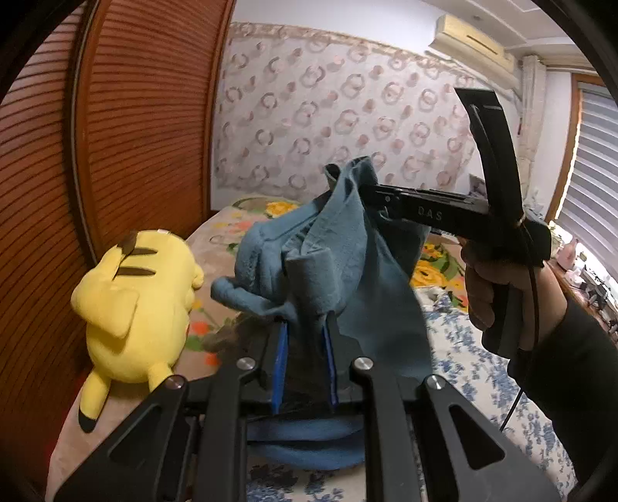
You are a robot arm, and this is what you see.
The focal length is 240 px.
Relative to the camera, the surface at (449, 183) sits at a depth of 1.800 metres.
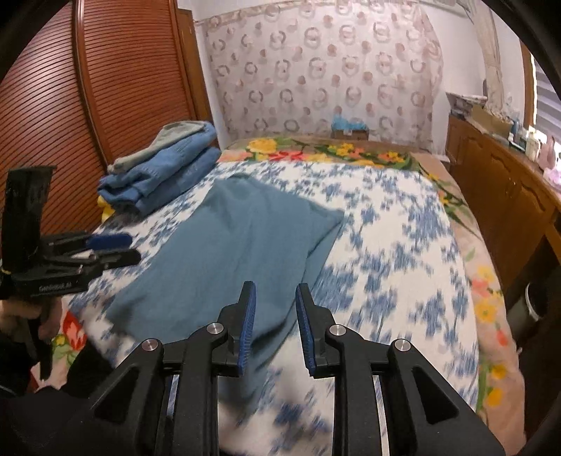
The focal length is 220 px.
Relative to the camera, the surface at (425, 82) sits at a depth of 1.206 metres.
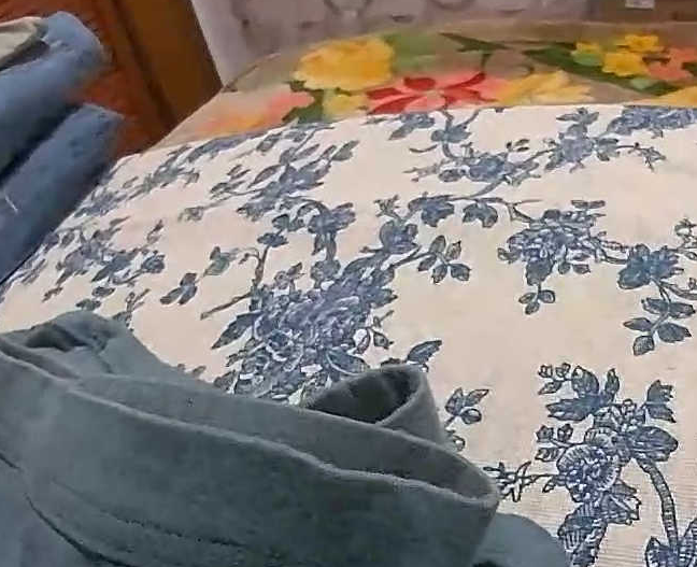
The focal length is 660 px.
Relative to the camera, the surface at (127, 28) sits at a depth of 1.284 metres.
